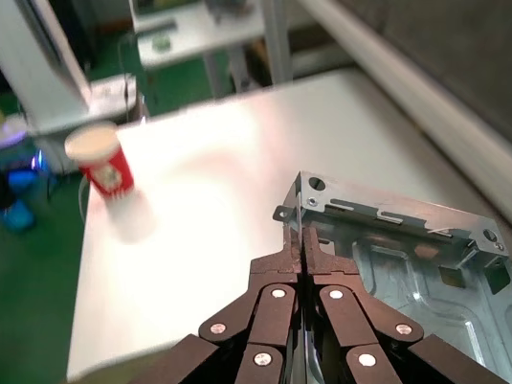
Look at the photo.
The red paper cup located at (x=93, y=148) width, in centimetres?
~7.0 centimetres
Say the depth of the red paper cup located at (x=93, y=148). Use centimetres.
~65.6 centimetres
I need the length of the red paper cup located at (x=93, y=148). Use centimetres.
~12.2 centimetres
